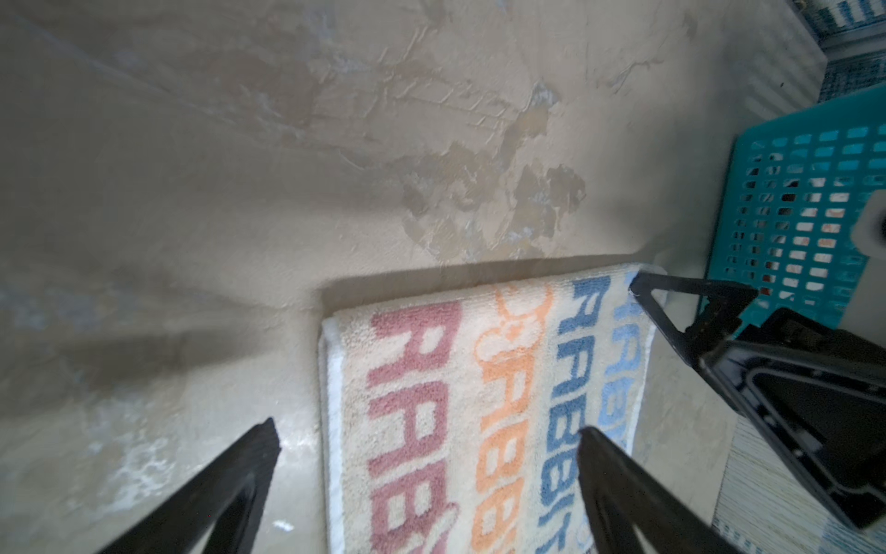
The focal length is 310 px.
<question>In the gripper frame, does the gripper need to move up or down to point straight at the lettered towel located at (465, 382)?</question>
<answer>Down.</answer>
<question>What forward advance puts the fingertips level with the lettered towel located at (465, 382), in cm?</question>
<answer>6 cm.</answer>
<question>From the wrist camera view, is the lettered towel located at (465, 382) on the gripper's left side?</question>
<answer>No.</answer>
